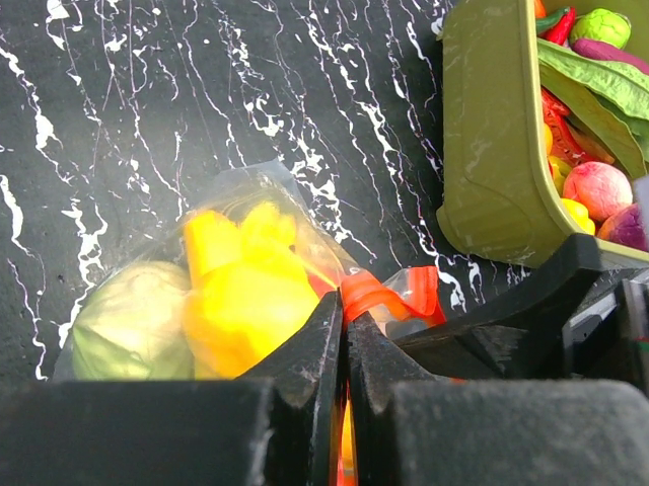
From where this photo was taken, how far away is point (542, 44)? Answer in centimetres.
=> 50.2 cm.
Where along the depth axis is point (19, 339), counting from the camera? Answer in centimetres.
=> 32.1 cm.
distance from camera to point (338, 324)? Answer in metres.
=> 0.115 m.
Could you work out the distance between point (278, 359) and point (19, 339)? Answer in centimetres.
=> 31.4 cm.
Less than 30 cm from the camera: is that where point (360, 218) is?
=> No.
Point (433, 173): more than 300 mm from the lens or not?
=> Yes.
